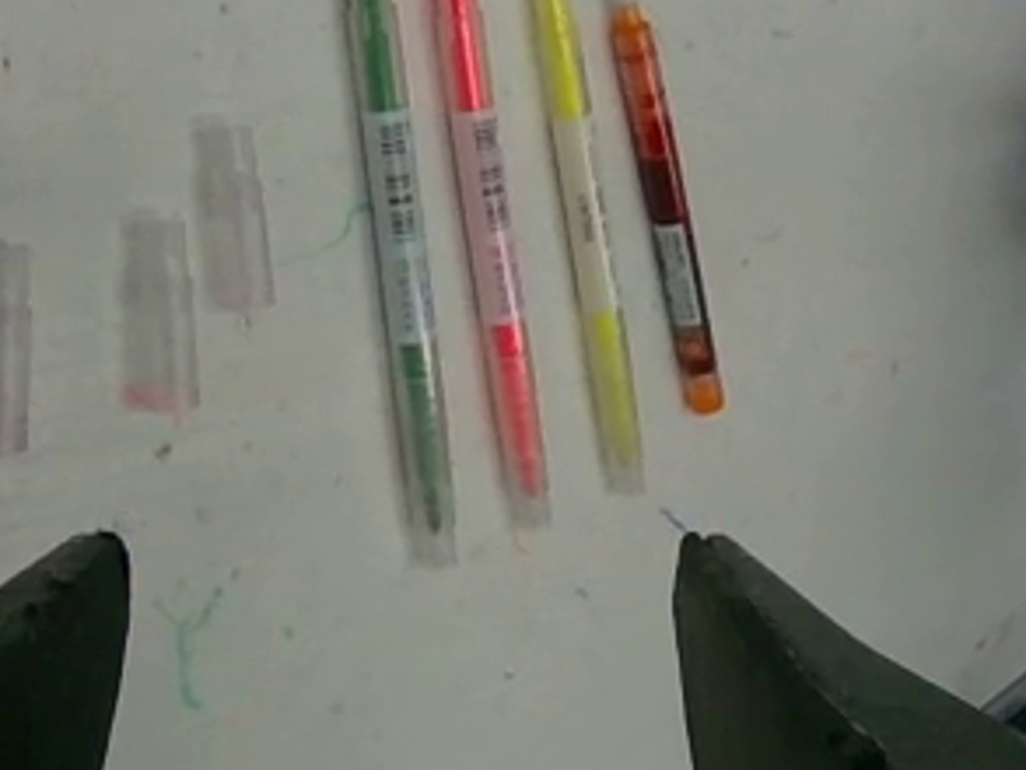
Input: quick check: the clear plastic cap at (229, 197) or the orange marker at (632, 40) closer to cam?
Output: the clear plastic cap
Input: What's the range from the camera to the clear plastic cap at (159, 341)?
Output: approximately 0.242 m
